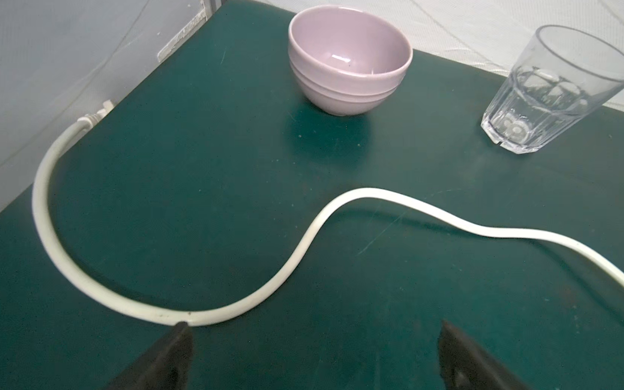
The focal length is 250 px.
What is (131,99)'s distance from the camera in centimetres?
24.9

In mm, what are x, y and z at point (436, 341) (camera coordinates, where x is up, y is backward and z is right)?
(-89, -162, 81)

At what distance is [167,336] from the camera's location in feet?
0.271

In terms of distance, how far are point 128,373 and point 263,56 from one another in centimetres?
32.1

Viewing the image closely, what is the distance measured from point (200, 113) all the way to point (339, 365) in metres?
0.233

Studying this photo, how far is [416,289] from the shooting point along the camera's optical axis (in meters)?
0.179

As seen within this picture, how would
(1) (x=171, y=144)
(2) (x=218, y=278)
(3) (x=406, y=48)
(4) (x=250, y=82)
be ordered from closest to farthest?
(2) (x=218, y=278)
(1) (x=171, y=144)
(3) (x=406, y=48)
(4) (x=250, y=82)

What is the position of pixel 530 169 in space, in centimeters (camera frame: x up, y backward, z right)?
(2.5, -25.8, 22.6)

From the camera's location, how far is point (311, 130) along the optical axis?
25.1 centimetres

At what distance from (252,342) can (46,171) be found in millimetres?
199

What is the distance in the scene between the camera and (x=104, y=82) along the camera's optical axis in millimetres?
275

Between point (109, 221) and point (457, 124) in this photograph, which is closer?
point (109, 221)

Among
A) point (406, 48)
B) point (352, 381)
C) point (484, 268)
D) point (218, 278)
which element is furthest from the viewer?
point (406, 48)

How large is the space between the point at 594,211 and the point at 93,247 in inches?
16.62

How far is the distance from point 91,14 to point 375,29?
0.286 m

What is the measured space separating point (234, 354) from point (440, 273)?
15.0cm

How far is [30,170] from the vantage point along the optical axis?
8.79 inches

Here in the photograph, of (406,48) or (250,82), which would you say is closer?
(406,48)

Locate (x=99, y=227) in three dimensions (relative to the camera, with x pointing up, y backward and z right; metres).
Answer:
(-0.022, -0.178, -0.149)

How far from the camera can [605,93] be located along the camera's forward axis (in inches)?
8.01

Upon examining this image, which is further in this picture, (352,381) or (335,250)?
(335,250)

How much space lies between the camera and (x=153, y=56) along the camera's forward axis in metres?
0.328

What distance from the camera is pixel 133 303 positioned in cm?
15.2
